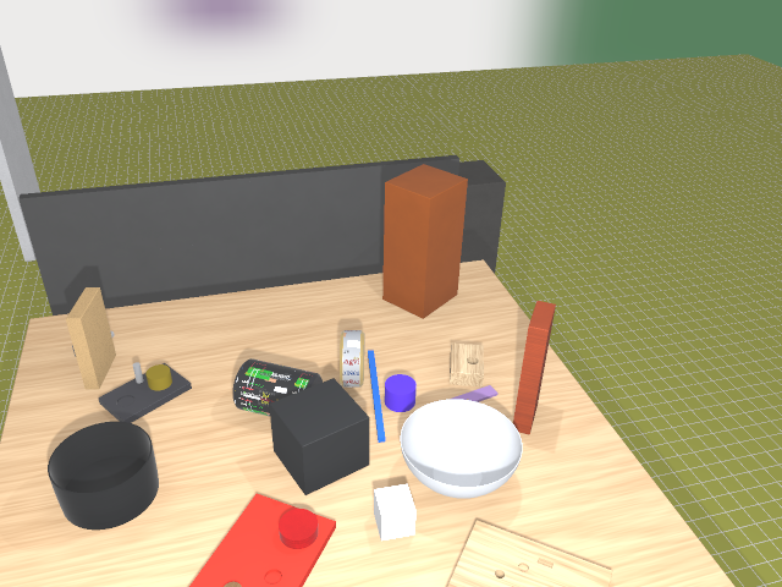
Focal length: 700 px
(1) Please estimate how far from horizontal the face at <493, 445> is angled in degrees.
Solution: 48°.
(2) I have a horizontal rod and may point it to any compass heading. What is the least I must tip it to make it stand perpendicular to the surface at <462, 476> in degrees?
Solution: 90°.
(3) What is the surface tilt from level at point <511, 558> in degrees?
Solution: 0°.
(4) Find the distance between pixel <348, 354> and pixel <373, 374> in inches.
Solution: 3 inches.
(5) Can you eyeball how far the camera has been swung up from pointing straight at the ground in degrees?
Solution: 57°.
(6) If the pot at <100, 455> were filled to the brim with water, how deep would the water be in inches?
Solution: 2 inches.
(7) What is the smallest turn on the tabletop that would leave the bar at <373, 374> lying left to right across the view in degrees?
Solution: 84°.
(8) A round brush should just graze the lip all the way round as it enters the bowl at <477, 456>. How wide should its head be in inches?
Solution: 6 inches.
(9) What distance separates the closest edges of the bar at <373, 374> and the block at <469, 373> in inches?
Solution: 4 inches.
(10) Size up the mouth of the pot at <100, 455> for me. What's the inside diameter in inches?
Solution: 5 inches.
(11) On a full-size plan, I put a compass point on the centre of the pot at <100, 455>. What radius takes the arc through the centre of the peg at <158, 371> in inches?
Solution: 8 inches.
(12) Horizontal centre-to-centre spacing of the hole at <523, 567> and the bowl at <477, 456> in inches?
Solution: 6 inches.
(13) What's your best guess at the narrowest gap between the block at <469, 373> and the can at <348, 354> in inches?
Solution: 5 inches.
